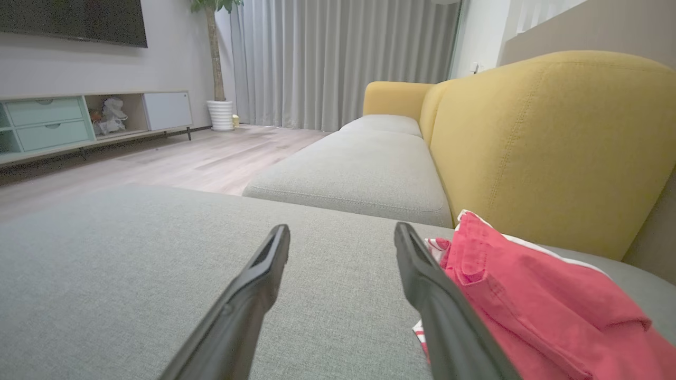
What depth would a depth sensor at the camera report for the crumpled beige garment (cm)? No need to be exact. The camera can't see the crumpled beige garment from here.
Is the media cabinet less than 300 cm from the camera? yes
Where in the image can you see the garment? (533, 300)
